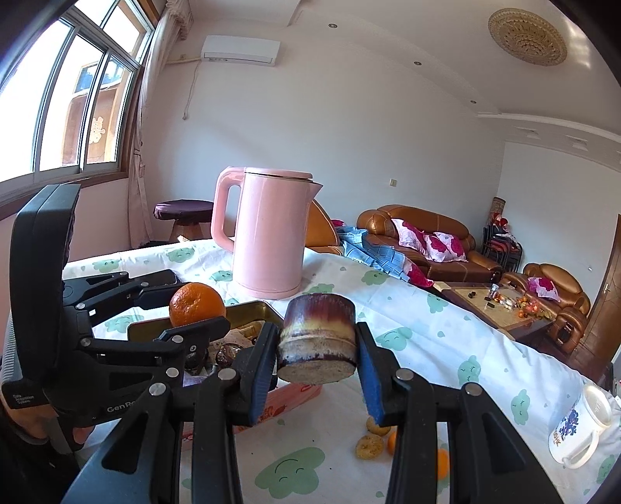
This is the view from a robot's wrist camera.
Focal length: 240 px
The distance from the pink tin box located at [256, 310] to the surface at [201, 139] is 2.36 m.
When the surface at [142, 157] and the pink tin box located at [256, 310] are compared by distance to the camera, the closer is the pink tin box located at [256, 310].
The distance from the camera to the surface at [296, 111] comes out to 2.12 m.
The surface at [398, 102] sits 2.32 m from the camera.
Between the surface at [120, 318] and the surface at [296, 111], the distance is 2.52 m.
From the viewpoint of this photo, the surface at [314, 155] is 2.37 m away.
